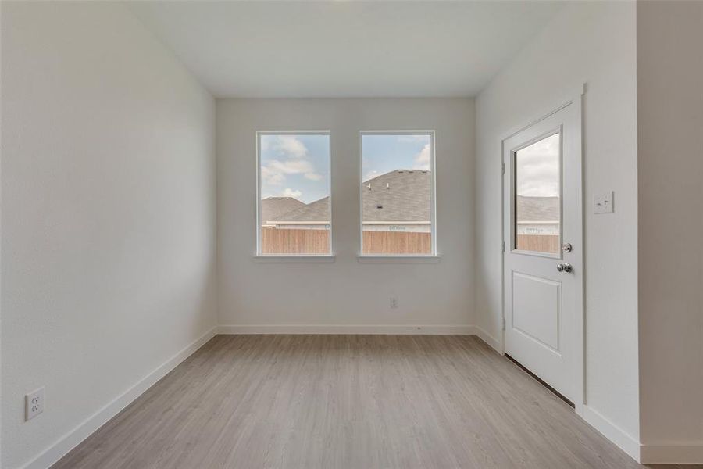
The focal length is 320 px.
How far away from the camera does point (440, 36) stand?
2492mm

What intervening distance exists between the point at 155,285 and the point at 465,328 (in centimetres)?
315

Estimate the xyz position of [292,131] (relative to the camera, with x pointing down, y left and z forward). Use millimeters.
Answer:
(-1187, 682, 3662)

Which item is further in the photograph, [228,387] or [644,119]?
[228,387]

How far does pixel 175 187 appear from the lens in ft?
9.17

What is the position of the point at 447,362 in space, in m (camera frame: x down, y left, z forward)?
(1.15, -0.86, 2.86)

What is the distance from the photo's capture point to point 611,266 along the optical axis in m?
1.78

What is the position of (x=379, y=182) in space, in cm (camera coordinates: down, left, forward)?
(-61, -33, 373)

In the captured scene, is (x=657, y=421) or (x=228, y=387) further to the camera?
(x=228, y=387)

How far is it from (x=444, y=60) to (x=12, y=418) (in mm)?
3649

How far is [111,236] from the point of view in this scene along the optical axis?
2.04m

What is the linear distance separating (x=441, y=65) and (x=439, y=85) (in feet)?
1.36

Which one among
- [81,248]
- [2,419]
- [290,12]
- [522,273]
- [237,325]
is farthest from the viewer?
[237,325]

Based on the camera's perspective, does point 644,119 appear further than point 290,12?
No

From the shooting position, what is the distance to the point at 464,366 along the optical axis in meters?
2.77

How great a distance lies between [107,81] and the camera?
201 centimetres

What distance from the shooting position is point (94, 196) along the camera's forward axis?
1.90 metres

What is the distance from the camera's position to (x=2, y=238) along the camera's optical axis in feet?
4.58

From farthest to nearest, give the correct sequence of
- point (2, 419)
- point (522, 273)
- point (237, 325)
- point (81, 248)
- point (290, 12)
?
point (237, 325) > point (522, 273) > point (290, 12) > point (81, 248) > point (2, 419)

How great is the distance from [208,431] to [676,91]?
3139 millimetres

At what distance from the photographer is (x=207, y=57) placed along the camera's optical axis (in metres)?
2.79

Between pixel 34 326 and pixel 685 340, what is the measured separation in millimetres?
3226

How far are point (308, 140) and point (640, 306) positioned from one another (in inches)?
128
